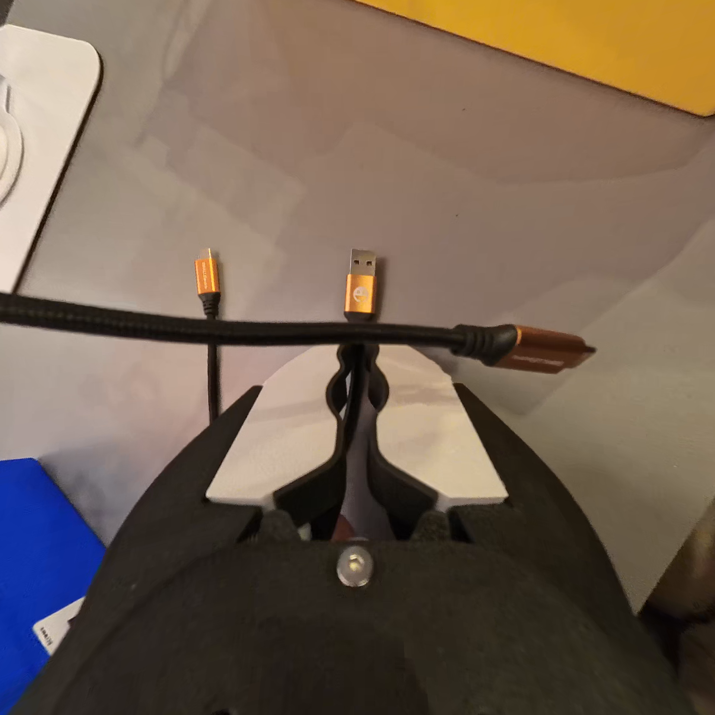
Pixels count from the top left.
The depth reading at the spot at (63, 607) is 15 cm.
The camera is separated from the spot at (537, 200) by 13 cm.
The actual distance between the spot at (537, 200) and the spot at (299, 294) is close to 12 cm.
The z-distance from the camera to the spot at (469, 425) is 8 cm.
